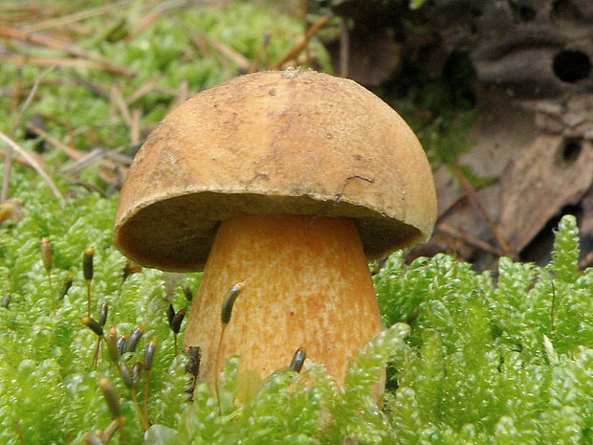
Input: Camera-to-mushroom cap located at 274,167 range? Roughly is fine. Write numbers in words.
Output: ninety-seven millimetres
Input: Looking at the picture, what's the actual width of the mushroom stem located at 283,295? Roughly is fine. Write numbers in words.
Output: twenty-three millimetres
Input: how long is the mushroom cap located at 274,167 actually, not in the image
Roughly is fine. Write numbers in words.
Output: thirty-four millimetres
